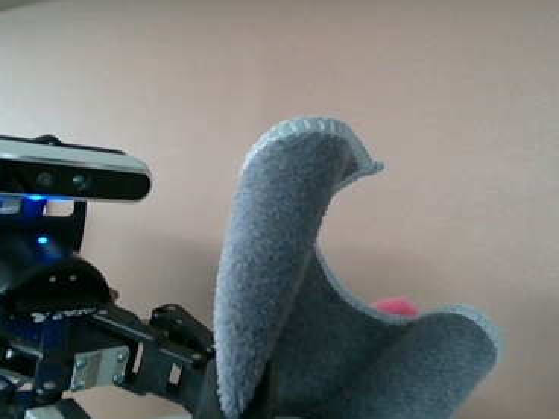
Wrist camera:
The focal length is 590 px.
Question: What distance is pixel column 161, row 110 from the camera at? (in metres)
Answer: About 0.782 metres.

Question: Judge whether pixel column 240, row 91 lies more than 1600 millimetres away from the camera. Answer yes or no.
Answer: No.

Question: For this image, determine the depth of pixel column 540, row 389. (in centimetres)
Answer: About 47.7 centimetres.

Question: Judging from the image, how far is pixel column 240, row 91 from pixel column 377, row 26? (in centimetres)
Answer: About 18.7 centimetres.

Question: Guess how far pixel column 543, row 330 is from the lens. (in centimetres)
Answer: About 48.0 centimetres.

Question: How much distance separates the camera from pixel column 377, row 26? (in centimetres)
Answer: About 59.8 centimetres.

